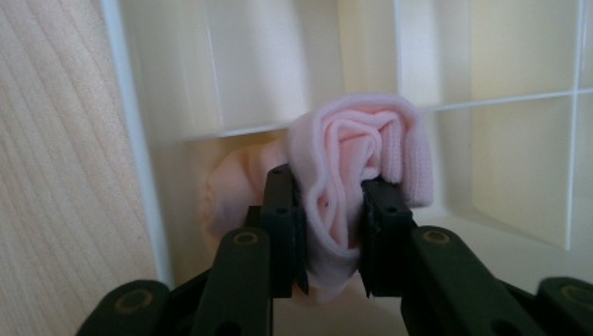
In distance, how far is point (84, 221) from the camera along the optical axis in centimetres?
12.9

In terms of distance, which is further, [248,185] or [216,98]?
[216,98]

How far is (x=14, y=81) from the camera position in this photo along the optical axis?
0.383 ft

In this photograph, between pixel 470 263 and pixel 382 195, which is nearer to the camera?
pixel 470 263

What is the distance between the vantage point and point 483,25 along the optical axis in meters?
0.136

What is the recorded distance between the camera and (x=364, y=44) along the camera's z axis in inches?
5.29

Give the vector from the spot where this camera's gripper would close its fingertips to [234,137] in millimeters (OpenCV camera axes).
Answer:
(-36, -20, 21)

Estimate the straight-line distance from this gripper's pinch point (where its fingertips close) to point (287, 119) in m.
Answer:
0.038

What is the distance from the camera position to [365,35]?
0.134m

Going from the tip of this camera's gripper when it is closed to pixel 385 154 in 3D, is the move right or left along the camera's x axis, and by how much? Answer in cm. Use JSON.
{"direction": "right", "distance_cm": 1.8}

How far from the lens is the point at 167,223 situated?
13.5 cm

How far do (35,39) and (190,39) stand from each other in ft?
0.187

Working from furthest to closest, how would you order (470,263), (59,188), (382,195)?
(59,188) > (382,195) > (470,263)

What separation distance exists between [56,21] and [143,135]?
5.2cm

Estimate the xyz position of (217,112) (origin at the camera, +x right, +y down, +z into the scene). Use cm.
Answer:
(-3.4, -2.4, 13.1)

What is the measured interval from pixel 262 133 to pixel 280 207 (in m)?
0.067

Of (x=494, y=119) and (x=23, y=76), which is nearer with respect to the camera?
(x=23, y=76)

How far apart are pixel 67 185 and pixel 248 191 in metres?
0.082

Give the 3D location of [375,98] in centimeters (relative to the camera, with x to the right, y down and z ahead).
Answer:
(2.3, -2.0, 8.9)

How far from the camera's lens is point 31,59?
116 millimetres

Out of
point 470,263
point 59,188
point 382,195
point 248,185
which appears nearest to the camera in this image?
point 470,263

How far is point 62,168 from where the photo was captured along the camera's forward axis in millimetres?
124

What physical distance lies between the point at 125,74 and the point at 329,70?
0.085 m

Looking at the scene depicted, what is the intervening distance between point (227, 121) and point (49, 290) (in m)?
0.107

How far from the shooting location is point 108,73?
0.121 meters

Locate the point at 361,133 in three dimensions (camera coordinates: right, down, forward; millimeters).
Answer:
(20, -10, 91)

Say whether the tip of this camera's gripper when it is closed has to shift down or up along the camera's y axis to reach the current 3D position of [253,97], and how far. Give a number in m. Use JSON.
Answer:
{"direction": "up", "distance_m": 0.037}
